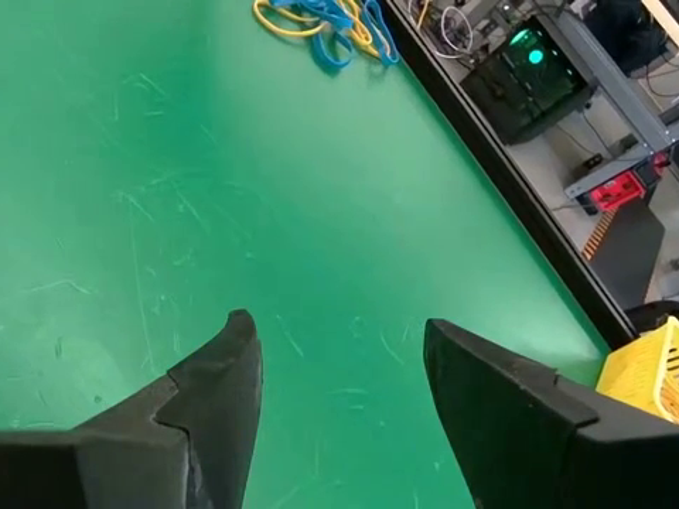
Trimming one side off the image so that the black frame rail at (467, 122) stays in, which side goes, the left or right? left
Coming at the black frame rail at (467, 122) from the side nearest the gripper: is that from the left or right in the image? left
